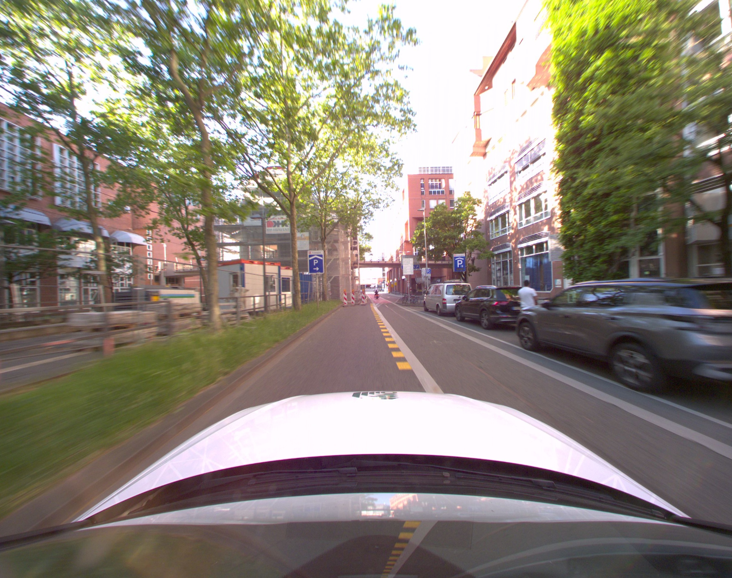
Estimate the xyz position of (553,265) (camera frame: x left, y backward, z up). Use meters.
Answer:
(-12.52, -18.81, 1.49)

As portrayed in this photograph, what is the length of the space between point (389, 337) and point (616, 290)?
560 centimetres

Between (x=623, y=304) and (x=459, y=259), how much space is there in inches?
778

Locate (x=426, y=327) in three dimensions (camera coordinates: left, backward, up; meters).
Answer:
(-2.24, -11.13, -1.60)

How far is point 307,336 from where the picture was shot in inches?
359

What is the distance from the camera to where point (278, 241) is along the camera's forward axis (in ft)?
103

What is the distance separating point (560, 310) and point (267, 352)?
6.40 metres

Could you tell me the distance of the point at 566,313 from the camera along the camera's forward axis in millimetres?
5427

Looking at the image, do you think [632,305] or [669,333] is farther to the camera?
[632,305]

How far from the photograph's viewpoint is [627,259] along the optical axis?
39.3 ft

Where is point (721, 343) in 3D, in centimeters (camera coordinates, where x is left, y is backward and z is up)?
(-430, -336, -69)

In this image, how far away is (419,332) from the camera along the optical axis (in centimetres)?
965

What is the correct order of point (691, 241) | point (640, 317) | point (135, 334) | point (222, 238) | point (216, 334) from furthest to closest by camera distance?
point (222, 238) > point (691, 241) > point (216, 334) > point (135, 334) > point (640, 317)

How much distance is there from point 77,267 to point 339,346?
35878 millimetres

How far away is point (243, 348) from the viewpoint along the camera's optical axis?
215 inches

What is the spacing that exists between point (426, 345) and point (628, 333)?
13.7 feet

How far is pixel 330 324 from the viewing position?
1228cm

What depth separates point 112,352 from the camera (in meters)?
5.54

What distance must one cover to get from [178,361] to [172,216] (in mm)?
3938

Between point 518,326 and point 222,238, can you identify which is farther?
point 222,238

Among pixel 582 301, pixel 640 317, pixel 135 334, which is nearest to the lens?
pixel 640 317

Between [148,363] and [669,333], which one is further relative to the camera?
[148,363]

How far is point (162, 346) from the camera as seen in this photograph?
483 centimetres
